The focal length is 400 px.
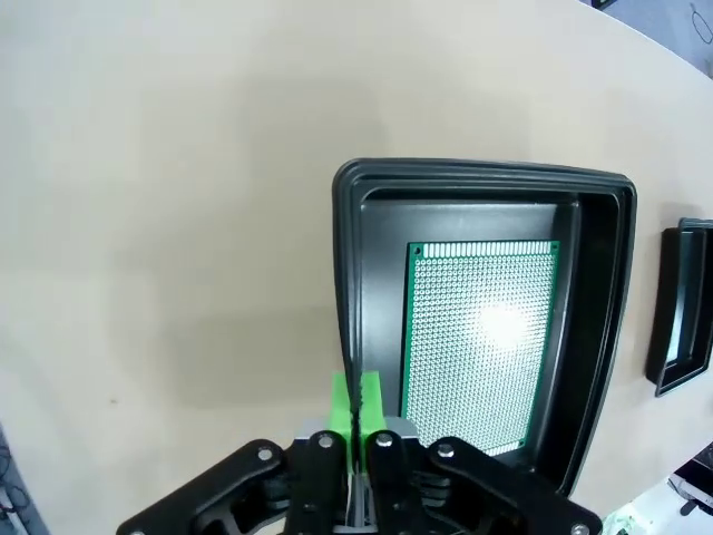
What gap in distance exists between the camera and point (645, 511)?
567 mm

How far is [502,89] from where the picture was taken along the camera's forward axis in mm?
256

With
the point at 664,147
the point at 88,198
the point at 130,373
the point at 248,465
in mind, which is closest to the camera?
the point at 248,465

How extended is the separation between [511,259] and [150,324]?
0.670ft

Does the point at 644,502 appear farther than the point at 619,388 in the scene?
Yes

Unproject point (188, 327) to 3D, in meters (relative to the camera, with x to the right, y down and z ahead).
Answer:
(-0.102, 0.033, 0.228)

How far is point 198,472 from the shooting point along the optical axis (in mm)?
244

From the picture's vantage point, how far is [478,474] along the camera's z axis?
0.286 feet

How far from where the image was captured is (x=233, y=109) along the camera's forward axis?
0.215 meters

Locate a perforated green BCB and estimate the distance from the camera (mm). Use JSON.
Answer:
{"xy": [479, 336], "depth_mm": 165}

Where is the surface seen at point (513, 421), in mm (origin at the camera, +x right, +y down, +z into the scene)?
(78, 74, 179)

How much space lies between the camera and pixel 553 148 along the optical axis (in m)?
0.274

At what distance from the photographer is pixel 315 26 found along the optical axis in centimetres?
21.8

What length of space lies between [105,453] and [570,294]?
0.307 metres

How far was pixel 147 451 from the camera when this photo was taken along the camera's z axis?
0.232 m

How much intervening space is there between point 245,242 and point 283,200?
0.110 feet

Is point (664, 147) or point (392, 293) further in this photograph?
point (664, 147)

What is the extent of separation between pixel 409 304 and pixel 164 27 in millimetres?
218
